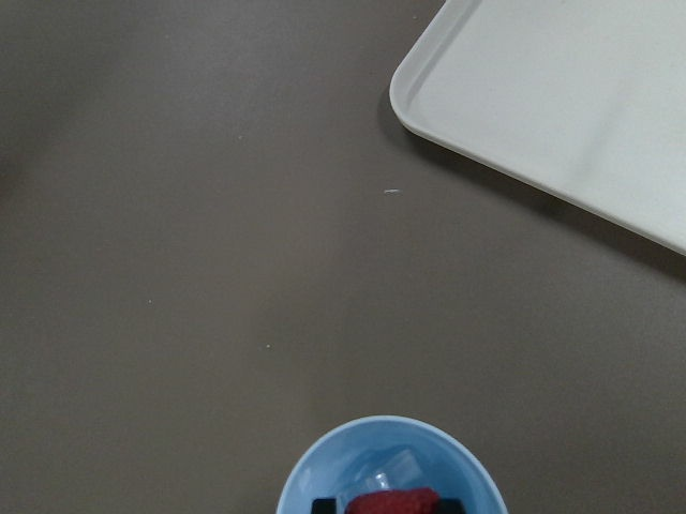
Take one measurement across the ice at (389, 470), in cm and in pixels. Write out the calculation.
Real size ≈ 3.3 cm
Edges: (344, 486), (419, 461)
Size in pixels = √((419 − 344)² + (486 − 461)²) = 79 px
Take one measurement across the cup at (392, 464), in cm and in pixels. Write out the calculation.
Real size ≈ 6.3 cm
Edges: (296, 464), (481, 464)
Size in pixels = 481 − 296 = 185 px
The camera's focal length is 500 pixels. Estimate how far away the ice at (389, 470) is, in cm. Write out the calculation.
Distance from the camera = focal length × real size ÷ size in pixels = 500 × 3.3 ÷ 79 = 20.9 cm
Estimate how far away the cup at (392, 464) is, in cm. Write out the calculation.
Distance from the camera = focal length × real size ÷ size in pixels = 500 × 6.3 ÷ 185 = 17.0 cm
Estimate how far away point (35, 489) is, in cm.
27.2
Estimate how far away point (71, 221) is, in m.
0.333
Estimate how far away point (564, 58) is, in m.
0.302
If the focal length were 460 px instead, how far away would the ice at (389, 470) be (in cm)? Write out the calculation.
Distance from the camera = focal length × real size ÷ size in pixels = 460 × 3.3 ÷ 79 = 19.2 cm
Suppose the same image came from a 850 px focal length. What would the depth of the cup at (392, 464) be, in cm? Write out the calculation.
Distance from the camera = focal length × real size ÷ size in pixels = 850 × 6.3 ÷ 185 = 28.9 cm
